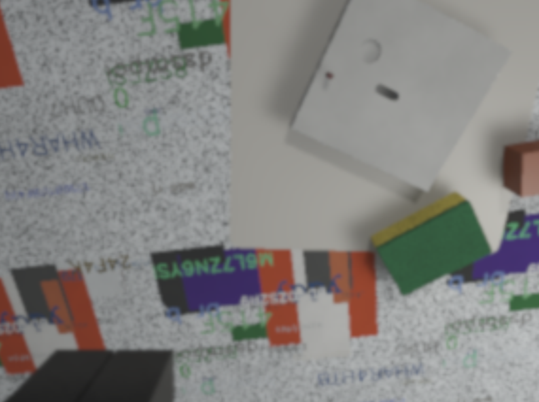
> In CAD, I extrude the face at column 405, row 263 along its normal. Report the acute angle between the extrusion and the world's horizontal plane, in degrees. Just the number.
90
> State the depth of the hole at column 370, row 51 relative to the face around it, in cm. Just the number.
0.4
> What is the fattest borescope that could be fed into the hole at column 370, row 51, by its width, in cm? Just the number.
1.8
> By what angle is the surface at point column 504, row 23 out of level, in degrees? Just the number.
0
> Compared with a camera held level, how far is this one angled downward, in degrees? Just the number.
72
